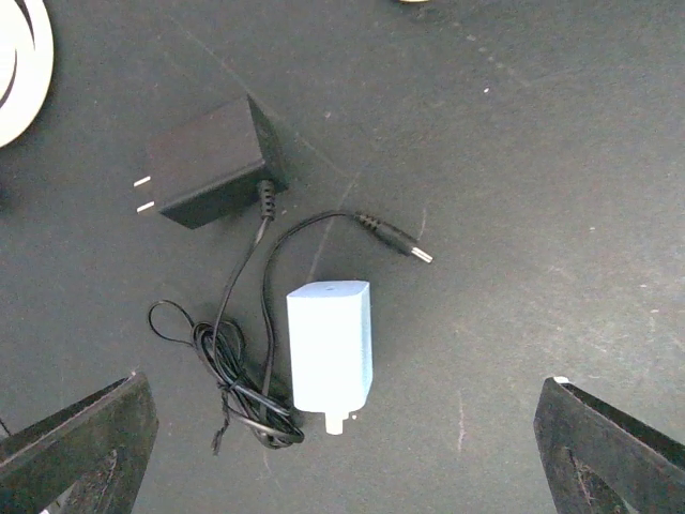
1. If the black adapter near 210,163 were exchanged with the white adapter near 329,313, would the black adapter near 210,163 have to travel leftward in the camera's view?
no
2. In the camera image, which way should you move to go from the black adapter near 210,163 toward the white adapter near 329,313, left or right?
right
